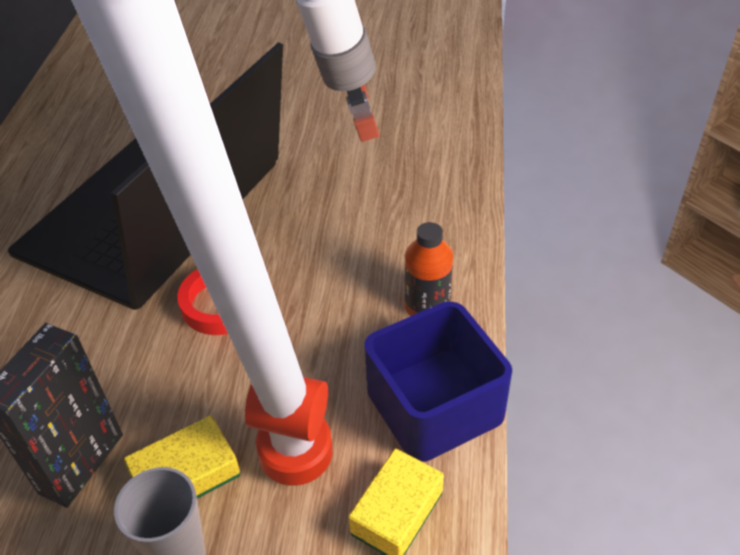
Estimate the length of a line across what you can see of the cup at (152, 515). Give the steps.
Real span ~ 7.4 cm
Edge pixels: (116, 521), (198, 508)
Span in pixels = sqrt((198 - 116)**2 + (521 - 508)**2) = 83 px
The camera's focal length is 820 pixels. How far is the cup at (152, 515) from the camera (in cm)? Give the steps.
Distance = focal length * real span / span in pixels = 820 * 7.4 / 83 = 73.1 cm
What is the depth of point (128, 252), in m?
0.948
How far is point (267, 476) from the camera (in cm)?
87.3
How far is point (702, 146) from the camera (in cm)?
202.7
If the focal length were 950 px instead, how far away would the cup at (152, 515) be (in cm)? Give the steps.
Distance = focal length * real span / span in pixels = 950 * 7.4 / 83 = 84.7 cm
